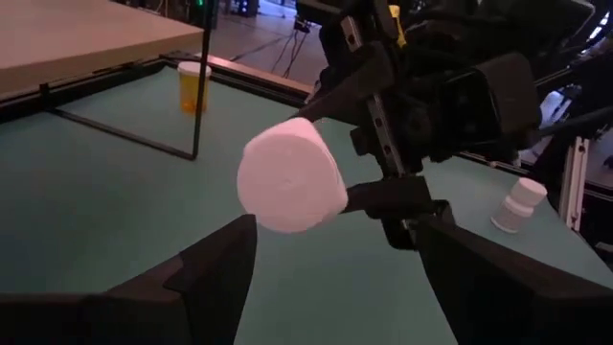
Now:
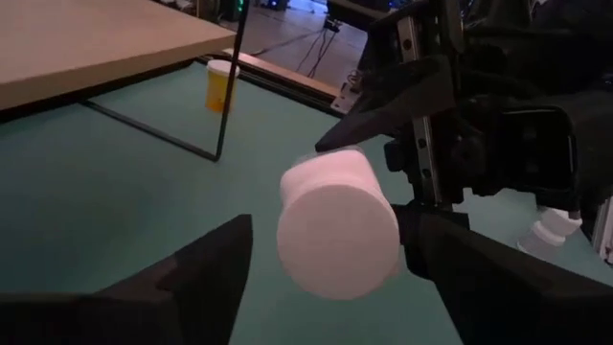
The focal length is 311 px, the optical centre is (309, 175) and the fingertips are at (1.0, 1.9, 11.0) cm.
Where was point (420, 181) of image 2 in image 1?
[384, 158]
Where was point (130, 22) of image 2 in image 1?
[95, 21]
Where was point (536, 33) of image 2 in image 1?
[475, 19]
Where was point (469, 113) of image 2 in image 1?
[416, 90]
